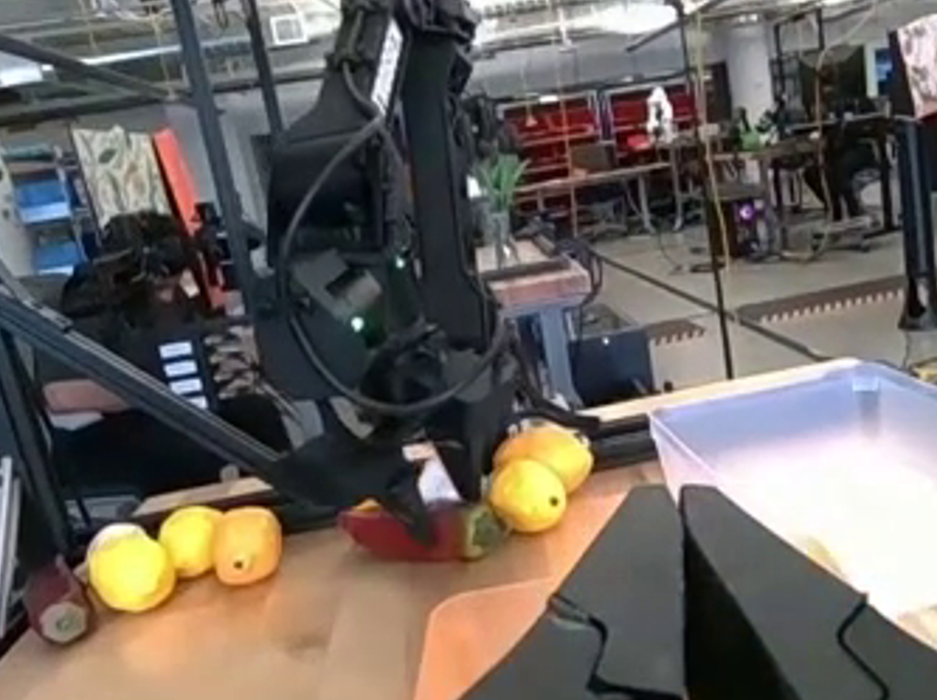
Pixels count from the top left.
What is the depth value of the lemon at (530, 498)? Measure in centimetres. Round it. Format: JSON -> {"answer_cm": 66}
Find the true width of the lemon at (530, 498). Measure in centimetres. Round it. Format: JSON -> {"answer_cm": 6}
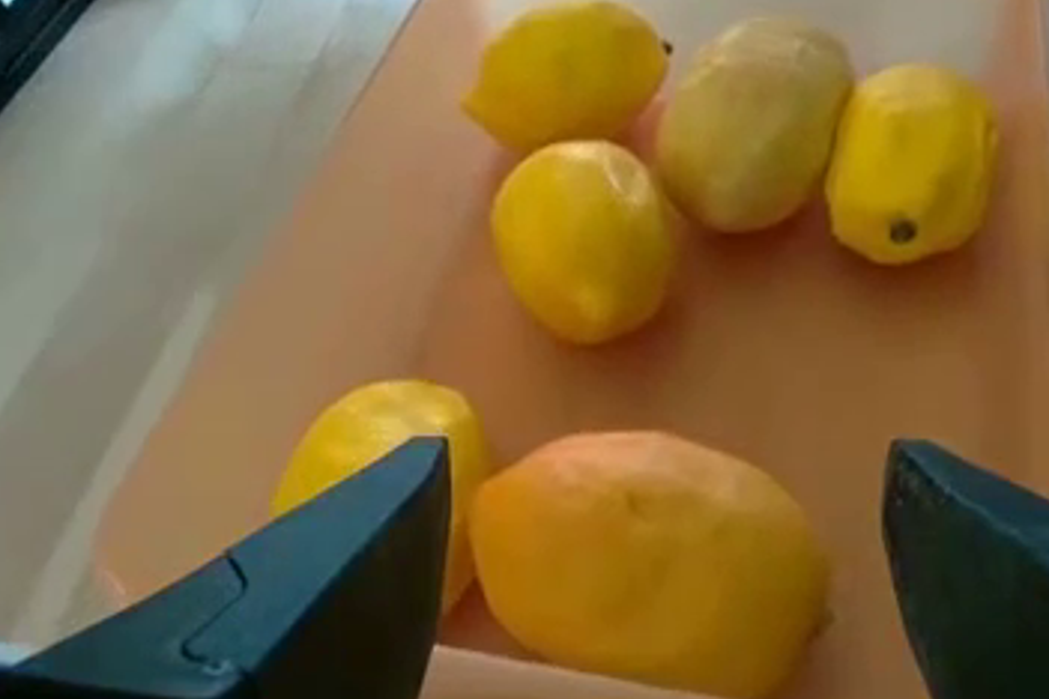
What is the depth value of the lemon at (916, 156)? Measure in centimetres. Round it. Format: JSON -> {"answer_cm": 26}
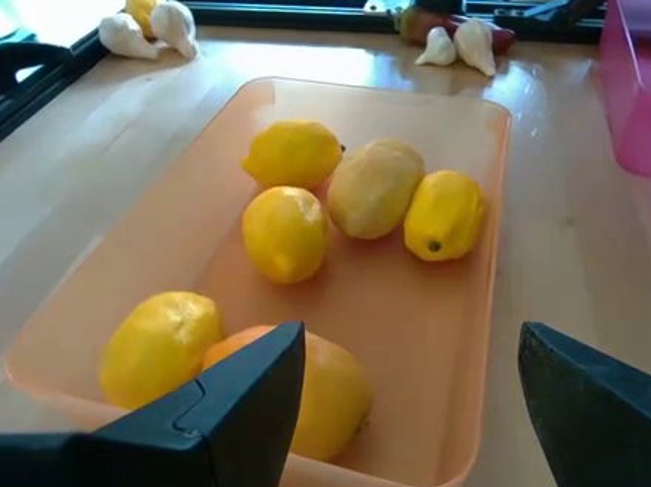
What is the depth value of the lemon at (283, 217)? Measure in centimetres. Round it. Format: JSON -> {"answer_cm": 27}
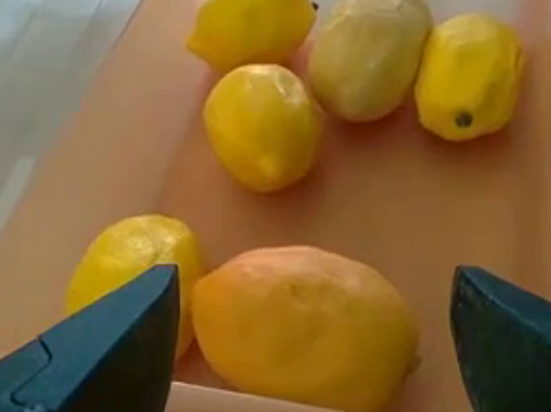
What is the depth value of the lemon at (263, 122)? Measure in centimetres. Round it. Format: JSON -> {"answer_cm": 25}
